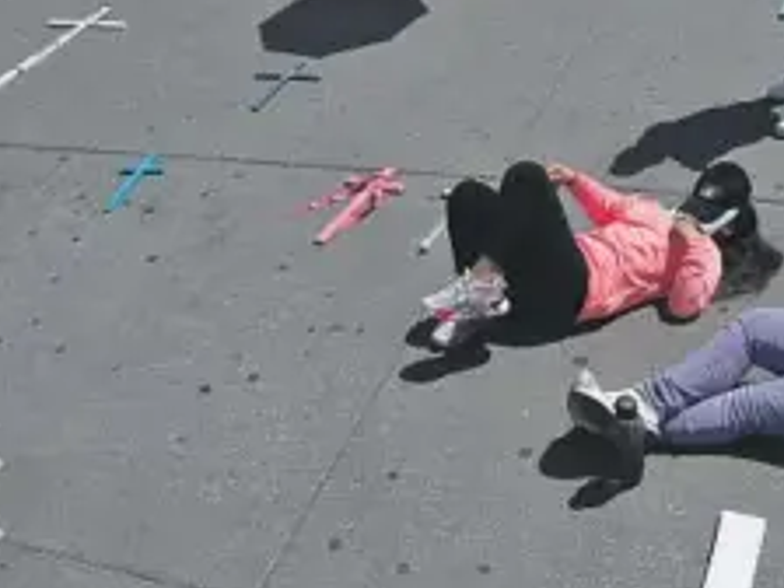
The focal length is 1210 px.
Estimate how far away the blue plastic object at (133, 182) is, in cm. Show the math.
Endpoints: (104, 207), (159, 158)
Physical size ≈ 35.1 cm
Size in the image = √((159 − 104)² + (207 − 158)²) = 74 px
Distance from the camera = focal length × physical size ÷ size in the image = 1210 × 35.1 ÷ 74 = 573.9 cm
